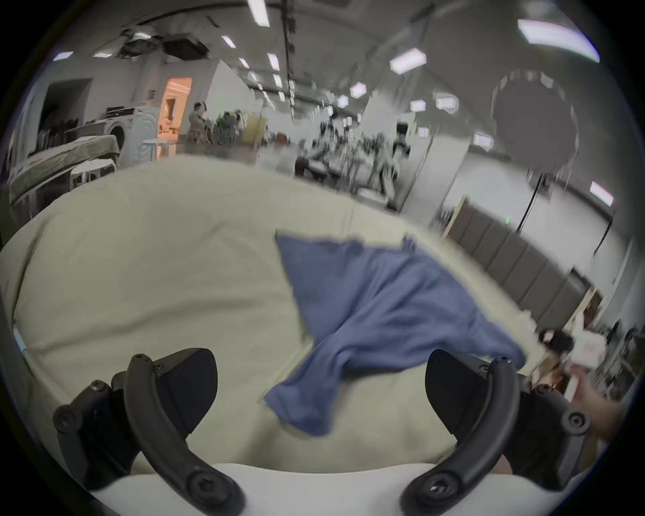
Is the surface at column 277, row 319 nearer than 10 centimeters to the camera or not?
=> no
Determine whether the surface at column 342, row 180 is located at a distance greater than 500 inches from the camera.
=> no
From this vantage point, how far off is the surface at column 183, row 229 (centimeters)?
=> 27.0
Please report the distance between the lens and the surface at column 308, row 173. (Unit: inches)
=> 145.5
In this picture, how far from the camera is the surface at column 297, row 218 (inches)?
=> 19.0
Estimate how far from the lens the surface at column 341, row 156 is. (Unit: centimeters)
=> 460.4
